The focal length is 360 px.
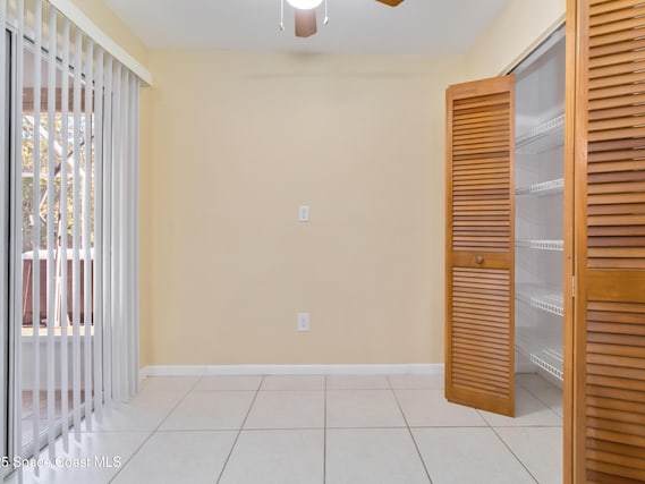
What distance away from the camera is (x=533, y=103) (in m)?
2.63

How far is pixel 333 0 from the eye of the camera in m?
2.04

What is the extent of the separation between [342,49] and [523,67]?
120 centimetres

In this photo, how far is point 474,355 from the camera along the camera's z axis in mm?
2176

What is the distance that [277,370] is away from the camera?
2682 millimetres

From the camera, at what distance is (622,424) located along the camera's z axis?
3.77 feet

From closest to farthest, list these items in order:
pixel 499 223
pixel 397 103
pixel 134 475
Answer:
pixel 134 475, pixel 499 223, pixel 397 103

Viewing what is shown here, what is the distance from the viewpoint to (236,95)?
2641mm

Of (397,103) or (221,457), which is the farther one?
(397,103)

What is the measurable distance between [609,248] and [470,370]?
126 cm

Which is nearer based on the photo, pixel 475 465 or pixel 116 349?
pixel 475 465

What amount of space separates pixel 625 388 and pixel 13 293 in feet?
7.51

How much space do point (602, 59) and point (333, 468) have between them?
191 centimetres

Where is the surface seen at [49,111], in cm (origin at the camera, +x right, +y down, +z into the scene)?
(-121, -58, 161)

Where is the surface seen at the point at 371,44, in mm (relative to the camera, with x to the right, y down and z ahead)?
(345, -1388, 2518)

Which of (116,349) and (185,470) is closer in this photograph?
(185,470)

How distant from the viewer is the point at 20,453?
1.52 m

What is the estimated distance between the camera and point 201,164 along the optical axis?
2647 mm

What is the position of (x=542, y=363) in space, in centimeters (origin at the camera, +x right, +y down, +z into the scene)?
(119, 65, 191)

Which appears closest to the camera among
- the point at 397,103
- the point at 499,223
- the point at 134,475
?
the point at 134,475

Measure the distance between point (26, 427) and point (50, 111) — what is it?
1481mm

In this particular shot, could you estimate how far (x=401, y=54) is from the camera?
2.64 metres

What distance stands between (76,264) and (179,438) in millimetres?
1028
